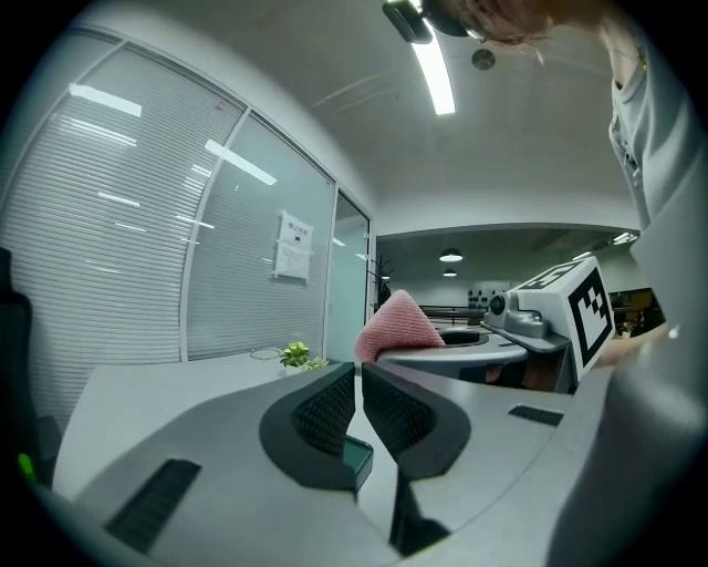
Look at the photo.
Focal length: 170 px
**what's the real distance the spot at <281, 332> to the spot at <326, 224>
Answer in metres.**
1.0 m

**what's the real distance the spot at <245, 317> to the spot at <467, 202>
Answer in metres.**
2.7 m

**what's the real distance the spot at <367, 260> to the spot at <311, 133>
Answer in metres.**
1.7 m

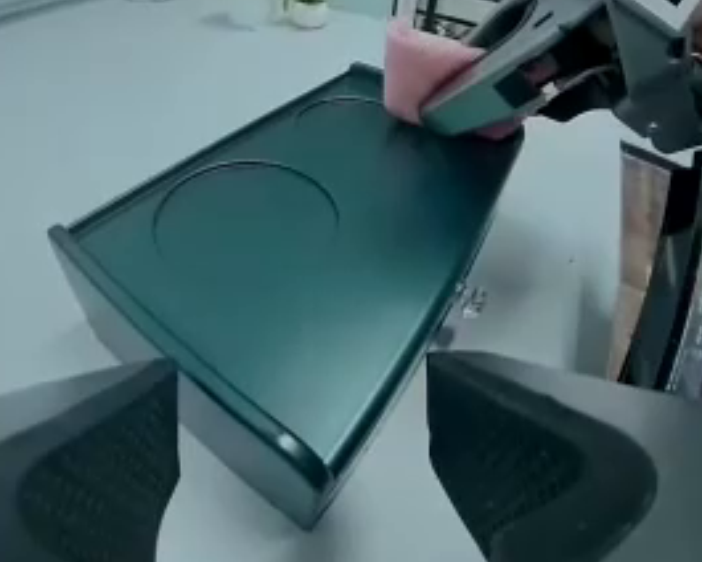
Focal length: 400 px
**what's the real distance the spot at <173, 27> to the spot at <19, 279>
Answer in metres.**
0.5 m

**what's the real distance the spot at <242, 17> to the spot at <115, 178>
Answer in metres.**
0.4 m

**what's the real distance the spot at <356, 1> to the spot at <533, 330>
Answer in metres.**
1.9 m

